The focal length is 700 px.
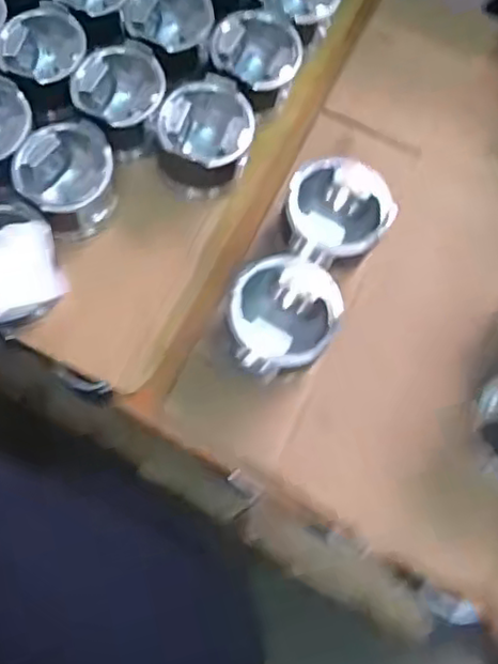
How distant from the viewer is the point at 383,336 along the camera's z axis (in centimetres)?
76.8

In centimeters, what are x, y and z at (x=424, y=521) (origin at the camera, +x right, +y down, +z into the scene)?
(15.0, 16.1, 68.4)

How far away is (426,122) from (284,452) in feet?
1.395

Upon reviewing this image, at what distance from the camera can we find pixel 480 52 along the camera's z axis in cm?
88.5

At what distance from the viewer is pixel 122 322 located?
741 millimetres

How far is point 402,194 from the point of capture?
2.653 ft

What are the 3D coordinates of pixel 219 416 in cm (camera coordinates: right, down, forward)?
(-3.3, 8.0, 72.2)

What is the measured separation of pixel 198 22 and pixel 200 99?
10.2cm

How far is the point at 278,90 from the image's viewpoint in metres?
0.744

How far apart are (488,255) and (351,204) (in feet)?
0.566

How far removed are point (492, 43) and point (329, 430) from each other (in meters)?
0.535

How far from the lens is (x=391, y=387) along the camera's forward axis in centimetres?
75.0

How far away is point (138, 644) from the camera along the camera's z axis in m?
0.628

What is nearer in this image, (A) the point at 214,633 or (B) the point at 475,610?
(A) the point at 214,633

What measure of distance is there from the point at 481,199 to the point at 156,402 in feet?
1.409

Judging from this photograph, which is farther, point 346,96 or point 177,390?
point 346,96

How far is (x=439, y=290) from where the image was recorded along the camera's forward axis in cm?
78.2

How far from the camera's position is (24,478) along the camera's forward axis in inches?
20.39

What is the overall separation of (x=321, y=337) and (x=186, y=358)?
0.500ft

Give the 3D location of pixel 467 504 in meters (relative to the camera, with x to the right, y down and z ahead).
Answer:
(0.185, 0.144, 0.679)

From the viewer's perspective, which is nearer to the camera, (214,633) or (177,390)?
(214,633)

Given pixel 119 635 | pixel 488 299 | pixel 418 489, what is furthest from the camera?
pixel 488 299

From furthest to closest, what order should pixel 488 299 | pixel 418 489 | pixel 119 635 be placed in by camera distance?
pixel 488 299, pixel 418 489, pixel 119 635
